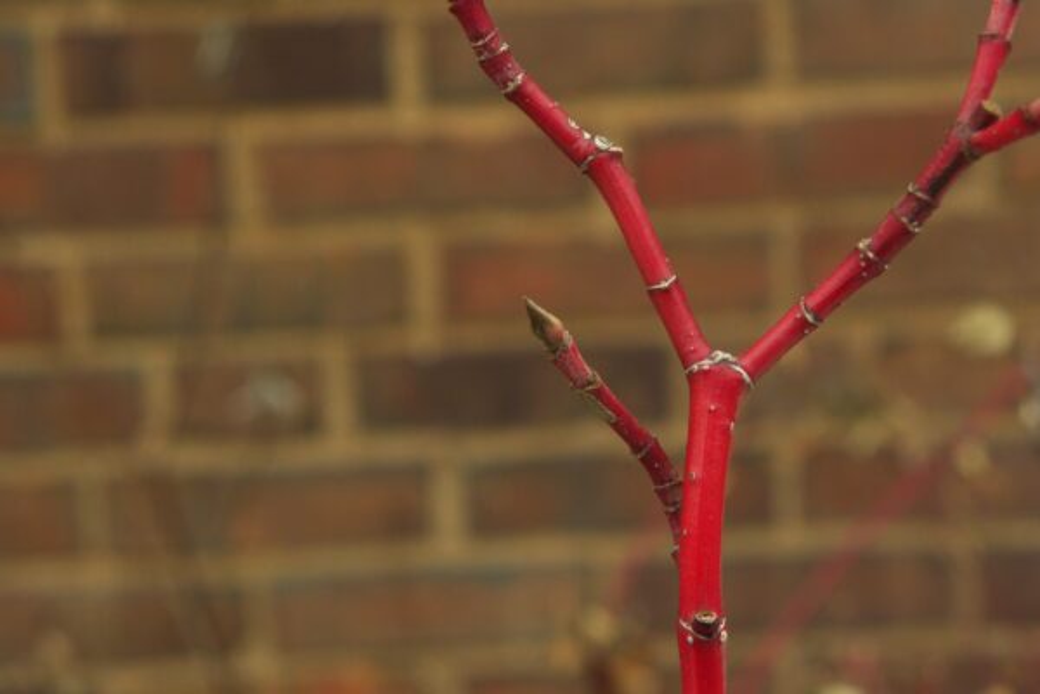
(1) Straight-line distance, the red brick at pixel (x=233, y=80) to pixel (x=649, y=575)? Tell me briefly.
Solution: Best guess: 0.45m.
(2) From the camera, how far is the red brick at pixel (x=233, y=80)? Tell me briefly.
Solution: Close to 1.55m.
(3) Estimate depth: pixel (x=99, y=174). Tell me briefly.
Solution: Close to 1.55m.
(4) Pixel (x=737, y=280) to pixel (x=99, y=174), how far? Tell me briefly.
Solution: Estimated: 0.44m.
(5) Give me the depth of pixel (x=737, y=280). Tell me briefly.
Solution: About 1.56m from the camera.
